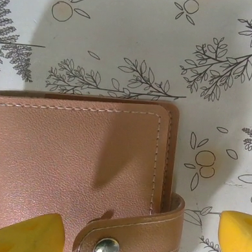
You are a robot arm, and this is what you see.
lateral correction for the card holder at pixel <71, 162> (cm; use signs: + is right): -2.6
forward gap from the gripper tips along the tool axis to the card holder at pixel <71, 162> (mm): 12
